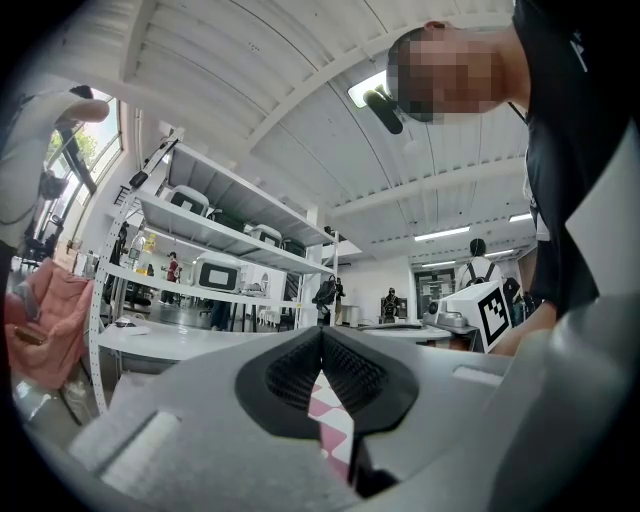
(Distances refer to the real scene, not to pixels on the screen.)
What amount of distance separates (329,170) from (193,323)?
4.817 meters

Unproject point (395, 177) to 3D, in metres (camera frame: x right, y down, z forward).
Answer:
(1.265, -1.290, 2.203)

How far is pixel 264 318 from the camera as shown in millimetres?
4215

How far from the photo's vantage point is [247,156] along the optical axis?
1758 mm

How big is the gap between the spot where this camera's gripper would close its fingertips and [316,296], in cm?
175.0

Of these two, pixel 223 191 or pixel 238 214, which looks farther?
pixel 238 214

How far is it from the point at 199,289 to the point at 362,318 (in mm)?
5527

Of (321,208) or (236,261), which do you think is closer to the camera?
(236,261)

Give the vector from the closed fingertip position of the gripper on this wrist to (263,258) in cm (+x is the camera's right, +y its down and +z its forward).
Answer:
(-61.9, -1.1, 147.6)

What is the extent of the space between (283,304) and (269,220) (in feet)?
3.205

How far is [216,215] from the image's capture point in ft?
3.525

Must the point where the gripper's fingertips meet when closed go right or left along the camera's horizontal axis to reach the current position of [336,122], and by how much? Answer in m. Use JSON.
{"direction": "right", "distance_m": 0.197}

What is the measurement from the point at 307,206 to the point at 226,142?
5.591 feet

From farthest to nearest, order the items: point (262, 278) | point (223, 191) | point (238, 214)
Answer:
point (262, 278) > point (238, 214) > point (223, 191)

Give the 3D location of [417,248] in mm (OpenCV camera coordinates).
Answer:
(3453, -217, 4782)

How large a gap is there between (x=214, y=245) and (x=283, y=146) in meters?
1.632

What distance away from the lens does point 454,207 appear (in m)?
2.568

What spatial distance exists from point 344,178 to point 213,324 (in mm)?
3523

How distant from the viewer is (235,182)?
1.087 metres

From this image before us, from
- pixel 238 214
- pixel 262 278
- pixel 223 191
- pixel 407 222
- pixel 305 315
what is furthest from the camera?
pixel 262 278

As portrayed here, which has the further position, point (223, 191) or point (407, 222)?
point (407, 222)

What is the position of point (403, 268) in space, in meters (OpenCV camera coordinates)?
(3.086, 0.512, 5.125)

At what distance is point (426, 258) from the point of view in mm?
5296

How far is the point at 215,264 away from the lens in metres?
0.898

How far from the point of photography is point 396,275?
5176 mm

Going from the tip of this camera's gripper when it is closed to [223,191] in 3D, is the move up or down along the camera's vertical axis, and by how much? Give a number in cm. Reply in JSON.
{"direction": "up", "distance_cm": 63.9}

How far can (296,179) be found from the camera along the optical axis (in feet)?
8.101
